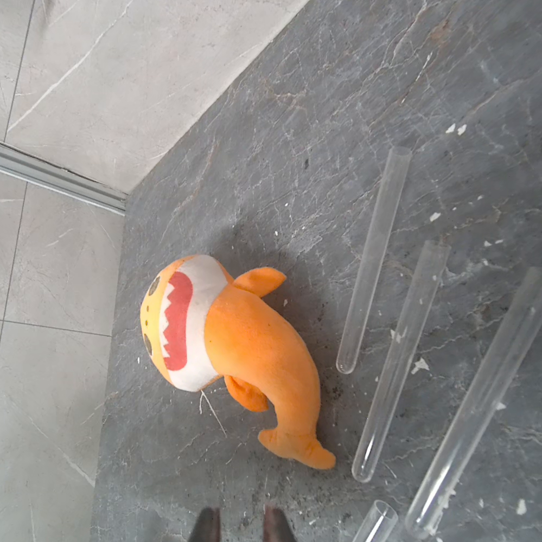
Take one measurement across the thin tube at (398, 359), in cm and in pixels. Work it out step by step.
True span ~ 15.4 cm
Endpoints: (357, 480), (438, 243)
Span in pixels = sqrt((438 - 357)**2 + (480 - 243)**2) = 250 px
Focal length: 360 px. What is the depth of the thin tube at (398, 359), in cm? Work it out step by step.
Depth = focal length * true span / span in pixels = 360 * 15.4 / 250 = 22.2 cm
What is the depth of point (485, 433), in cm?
19.4
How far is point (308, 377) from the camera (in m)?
0.268
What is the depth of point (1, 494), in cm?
62.1
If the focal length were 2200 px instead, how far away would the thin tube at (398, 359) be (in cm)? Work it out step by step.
Depth = focal length * true span / span in pixels = 2200 * 15.4 / 250 = 135.5 cm
